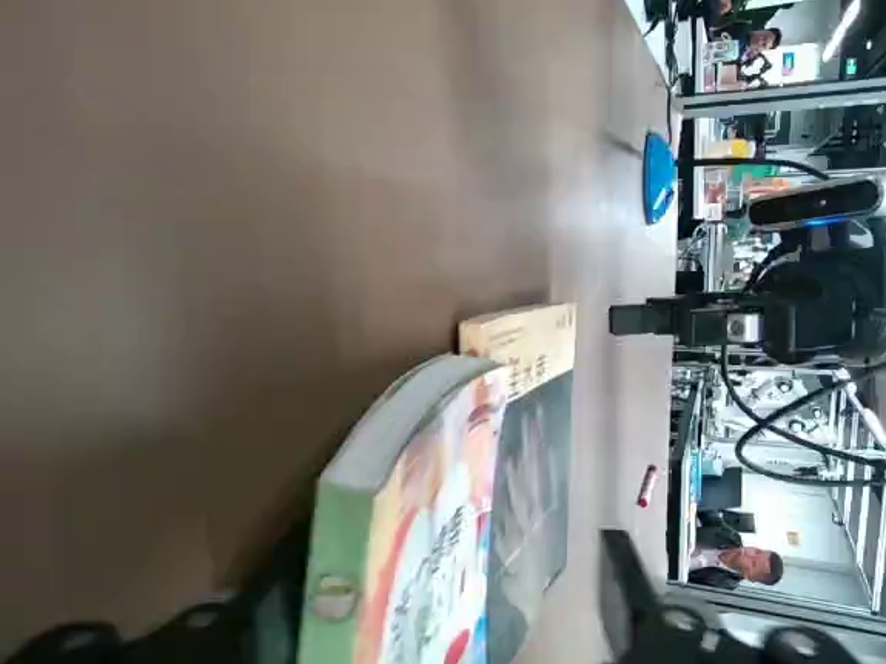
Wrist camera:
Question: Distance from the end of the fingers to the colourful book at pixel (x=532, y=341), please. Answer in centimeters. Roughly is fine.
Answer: 23 cm

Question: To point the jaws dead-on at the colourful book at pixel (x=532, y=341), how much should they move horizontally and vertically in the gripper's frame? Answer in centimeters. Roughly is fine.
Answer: right by 3 cm, up by 3 cm

